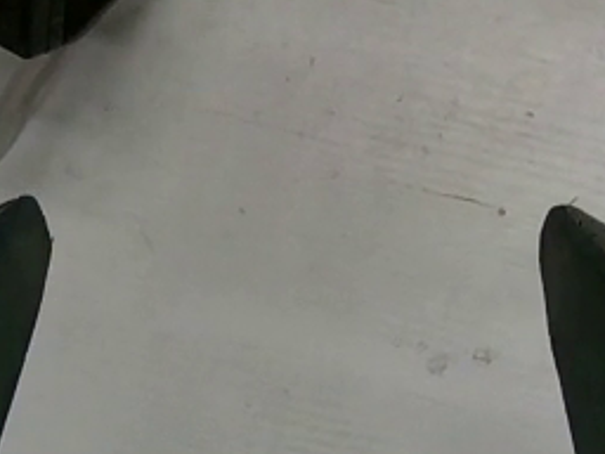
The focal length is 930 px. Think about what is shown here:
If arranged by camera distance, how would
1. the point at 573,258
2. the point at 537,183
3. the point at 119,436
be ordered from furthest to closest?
the point at 119,436 → the point at 537,183 → the point at 573,258

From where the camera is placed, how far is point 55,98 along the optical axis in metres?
0.350

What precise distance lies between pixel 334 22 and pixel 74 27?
0.095 m

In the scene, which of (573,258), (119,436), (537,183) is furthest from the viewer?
(119,436)

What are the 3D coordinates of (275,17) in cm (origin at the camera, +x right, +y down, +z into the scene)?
(-1.0, -7.7, 33.6)

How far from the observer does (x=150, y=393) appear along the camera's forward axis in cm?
33.4

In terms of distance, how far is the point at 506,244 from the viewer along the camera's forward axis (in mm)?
313

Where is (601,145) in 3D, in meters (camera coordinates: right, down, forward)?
(0.101, -0.028, 0.310)

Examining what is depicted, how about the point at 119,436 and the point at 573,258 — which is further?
the point at 119,436

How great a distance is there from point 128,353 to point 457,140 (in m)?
0.138

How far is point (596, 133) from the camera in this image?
31.0 centimetres

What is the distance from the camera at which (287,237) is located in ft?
1.078

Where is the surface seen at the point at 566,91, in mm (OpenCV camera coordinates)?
(91, -47, 313)

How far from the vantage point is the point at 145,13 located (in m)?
0.346

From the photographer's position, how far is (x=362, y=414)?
319mm

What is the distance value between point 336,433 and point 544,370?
73 mm

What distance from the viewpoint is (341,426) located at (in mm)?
320

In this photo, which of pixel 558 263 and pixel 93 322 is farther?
pixel 93 322

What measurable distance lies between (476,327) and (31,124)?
18.0 centimetres

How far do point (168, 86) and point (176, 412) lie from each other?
11.7 centimetres

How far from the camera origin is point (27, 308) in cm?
15.0

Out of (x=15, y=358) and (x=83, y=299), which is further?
(x=83, y=299)

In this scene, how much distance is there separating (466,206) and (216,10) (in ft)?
0.385
